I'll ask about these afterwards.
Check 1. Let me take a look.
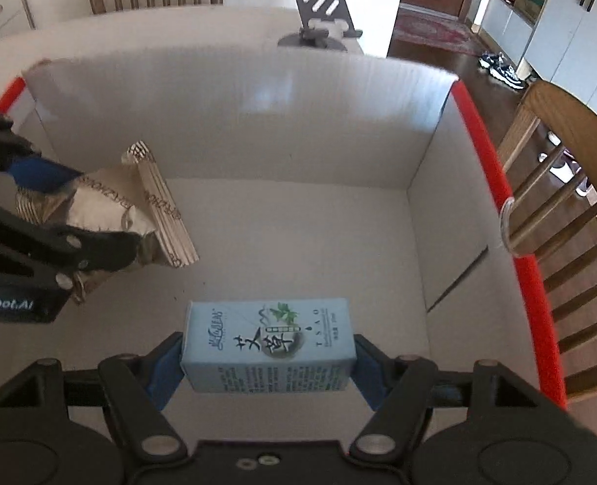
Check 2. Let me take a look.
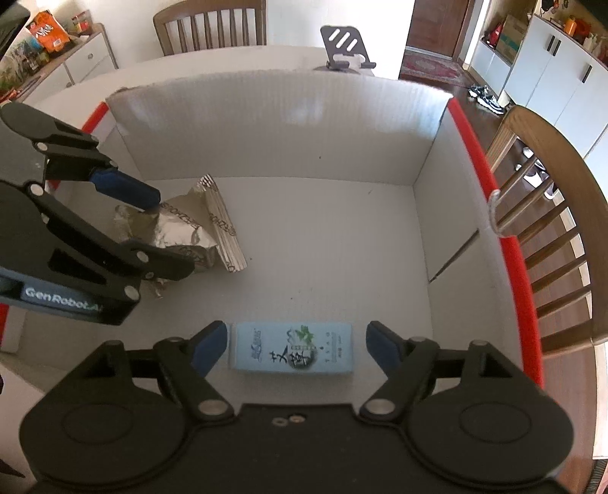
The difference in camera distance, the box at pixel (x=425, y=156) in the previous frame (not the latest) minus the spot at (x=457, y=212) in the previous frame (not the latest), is 4.7 cm.
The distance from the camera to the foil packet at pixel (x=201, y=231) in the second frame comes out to 18.3 cm.
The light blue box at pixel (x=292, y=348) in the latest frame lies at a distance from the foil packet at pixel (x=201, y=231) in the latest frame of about 9.7 cm.
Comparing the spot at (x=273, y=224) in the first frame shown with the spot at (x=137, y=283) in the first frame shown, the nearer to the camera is the spot at (x=137, y=283) in the first frame shown.
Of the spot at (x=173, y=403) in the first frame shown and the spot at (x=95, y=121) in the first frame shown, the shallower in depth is the spot at (x=173, y=403) in the first frame shown.
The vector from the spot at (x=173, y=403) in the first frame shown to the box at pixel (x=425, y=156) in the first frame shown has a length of 22.0 cm.
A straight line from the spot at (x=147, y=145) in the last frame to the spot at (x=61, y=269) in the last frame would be 17.8 cm long.
